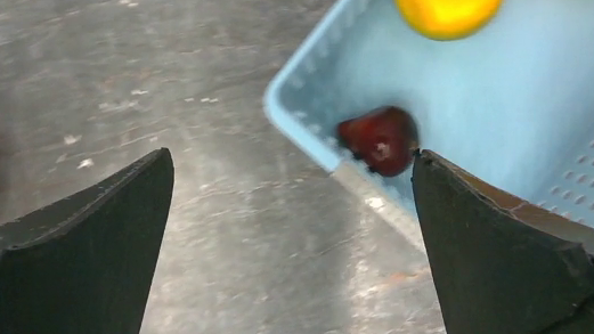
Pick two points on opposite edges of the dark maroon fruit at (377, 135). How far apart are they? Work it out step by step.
Real span ~ 4.8 cm
Opposite edges: (370, 113), (391, 177)
Span in pixels = sqrt((391 - 370)**2 + (177 - 113)**2) = 67 px
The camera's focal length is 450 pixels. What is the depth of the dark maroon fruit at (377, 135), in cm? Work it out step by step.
Depth = focal length * real span / span in pixels = 450 * 4.8 / 67 = 32.2 cm
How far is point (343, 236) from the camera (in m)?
0.36
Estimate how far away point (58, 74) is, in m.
0.38
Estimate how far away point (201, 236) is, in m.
0.37
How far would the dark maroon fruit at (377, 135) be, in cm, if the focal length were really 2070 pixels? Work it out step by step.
Depth = focal length * real span / span in pixels = 2070 * 4.8 / 67 = 148.3 cm
